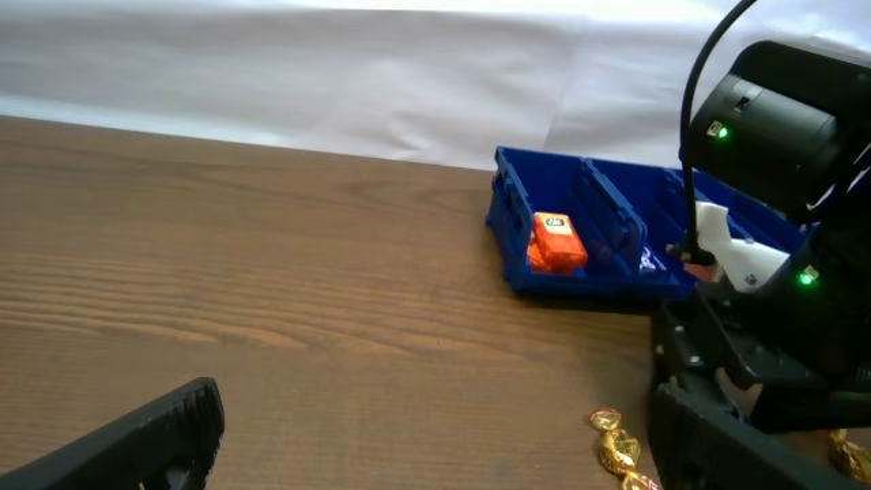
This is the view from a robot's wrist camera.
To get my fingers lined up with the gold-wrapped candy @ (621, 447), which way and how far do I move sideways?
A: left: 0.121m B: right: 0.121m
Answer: B
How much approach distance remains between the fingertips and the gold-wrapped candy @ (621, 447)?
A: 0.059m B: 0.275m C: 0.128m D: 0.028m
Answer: C
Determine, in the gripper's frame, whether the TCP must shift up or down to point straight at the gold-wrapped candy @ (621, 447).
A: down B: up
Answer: A
